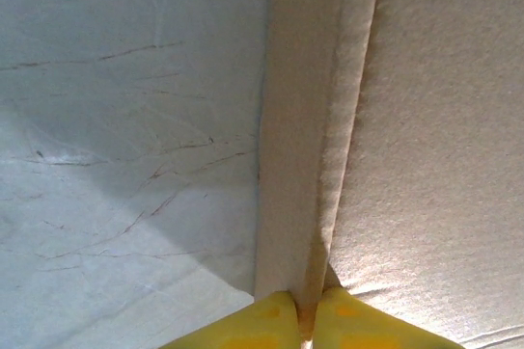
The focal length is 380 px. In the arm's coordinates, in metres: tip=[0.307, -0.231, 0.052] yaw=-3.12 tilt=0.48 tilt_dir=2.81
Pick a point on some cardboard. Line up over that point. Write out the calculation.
Cardboard: pixel (470, 212)
Going straight down, the gripper lands at: (275, 259)
Error right in the picture ≈ 0.044 m
Error up in the picture ≈ 0.018 m
Picture right, in the arm's axes = (cos(yaw), sin(yaw)) = (cos(-3.12), sin(-3.12)) = (-1.000, -0.022)
Picture up, in the arm's axes = (-sin(yaw), cos(yaw)) = (0.022, -1.000)
Move = error right * picture right + error up * picture up = 0.044 * (-1.000, -0.022) + 0.018 * (0.022, -1.000) = (-0.044, -0.019) m
Goal = tip + move = (0.307, -0.231) + (-0.044, -0.019) = (0.263, -0.250) m
Distance to move = sqrt((-0.044)^2 + (-0.019)^2) = 0.048 m
Already lined up (within 0.02 m)? 0.048 >= 0.02, so no
